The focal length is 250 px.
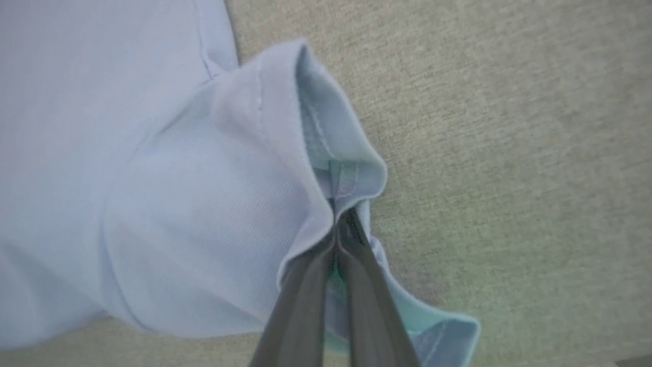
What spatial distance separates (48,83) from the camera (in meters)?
0.138

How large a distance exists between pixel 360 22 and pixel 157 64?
0.313 ft

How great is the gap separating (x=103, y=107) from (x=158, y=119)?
0.041m

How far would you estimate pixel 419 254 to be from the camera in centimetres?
9.1

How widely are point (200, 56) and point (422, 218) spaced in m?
0.114

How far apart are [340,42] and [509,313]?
0.116 metres

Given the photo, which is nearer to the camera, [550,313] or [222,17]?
[550,313]

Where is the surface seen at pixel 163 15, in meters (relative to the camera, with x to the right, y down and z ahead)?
(-0.077, -0.080, 0.114)

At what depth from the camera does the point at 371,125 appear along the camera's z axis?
95 millimetres

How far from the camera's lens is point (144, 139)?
0.379 feet

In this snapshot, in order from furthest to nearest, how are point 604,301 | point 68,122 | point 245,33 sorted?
point 68,122, point 245,33, point 604,301

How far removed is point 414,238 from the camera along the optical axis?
0.091m

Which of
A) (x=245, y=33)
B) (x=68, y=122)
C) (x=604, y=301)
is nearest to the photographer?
(x=604, y=301)

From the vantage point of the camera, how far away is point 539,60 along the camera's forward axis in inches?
3.04

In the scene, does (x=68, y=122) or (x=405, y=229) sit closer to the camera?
(x=405, y=229)

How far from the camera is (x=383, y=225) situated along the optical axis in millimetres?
95

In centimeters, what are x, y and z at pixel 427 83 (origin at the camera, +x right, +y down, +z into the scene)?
(3.5, -3.5, 8.8)

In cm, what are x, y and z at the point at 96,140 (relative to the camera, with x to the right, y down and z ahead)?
(-11.9, -2.3, 12.6)

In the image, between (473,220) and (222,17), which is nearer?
(473,220)

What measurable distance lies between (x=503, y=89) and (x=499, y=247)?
5.3 cm

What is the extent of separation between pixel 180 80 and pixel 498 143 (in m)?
0.130

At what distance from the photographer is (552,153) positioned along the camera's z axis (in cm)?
7.9

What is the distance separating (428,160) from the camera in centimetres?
8.8
